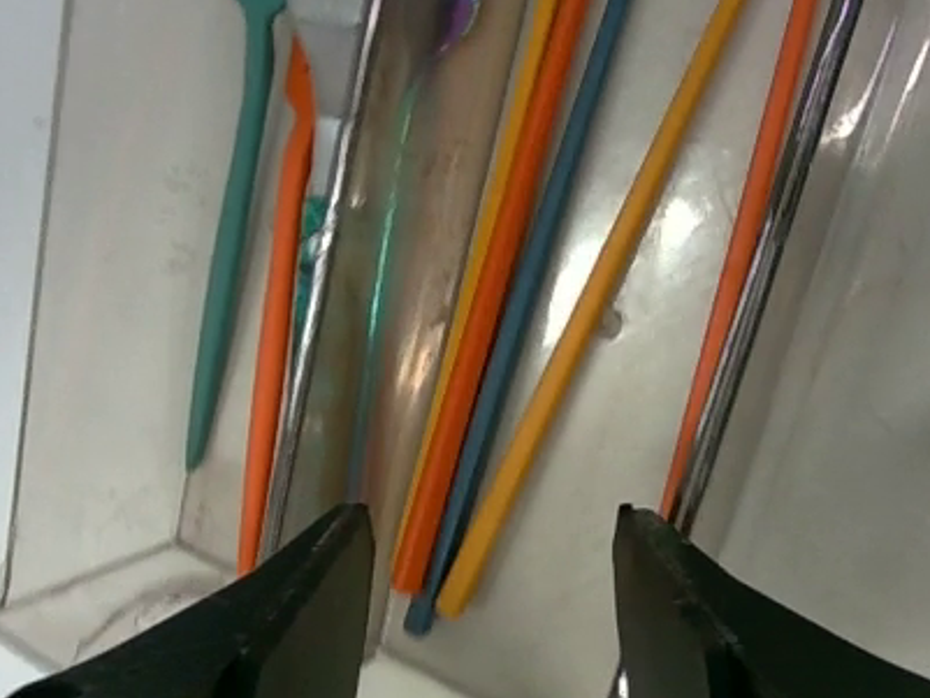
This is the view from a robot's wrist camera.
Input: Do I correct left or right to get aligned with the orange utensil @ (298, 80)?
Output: Left.
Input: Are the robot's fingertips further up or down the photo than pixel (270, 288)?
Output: Down.
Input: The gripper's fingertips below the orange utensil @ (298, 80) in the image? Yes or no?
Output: Yes.
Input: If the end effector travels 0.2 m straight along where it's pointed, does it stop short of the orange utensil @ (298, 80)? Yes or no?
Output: No.
